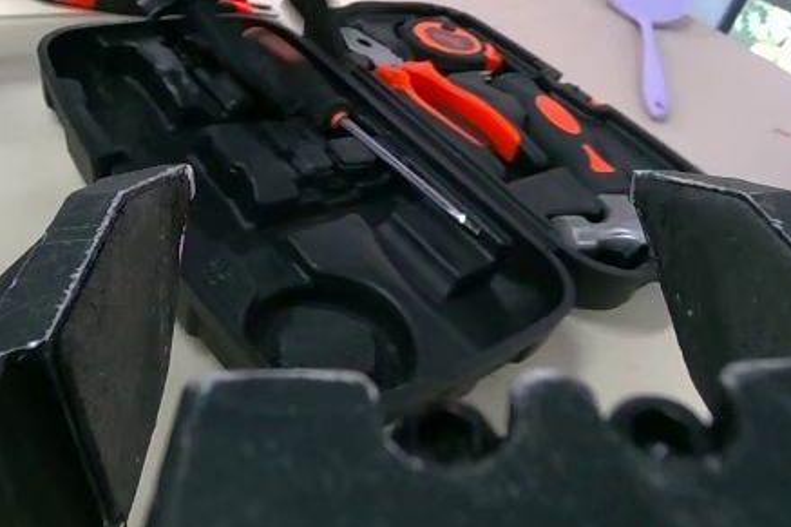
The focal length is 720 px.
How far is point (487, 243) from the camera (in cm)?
29.9
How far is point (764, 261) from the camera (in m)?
0.07
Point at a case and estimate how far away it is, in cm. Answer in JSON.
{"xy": [321, 263], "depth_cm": 26.4}
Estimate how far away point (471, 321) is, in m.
0.26
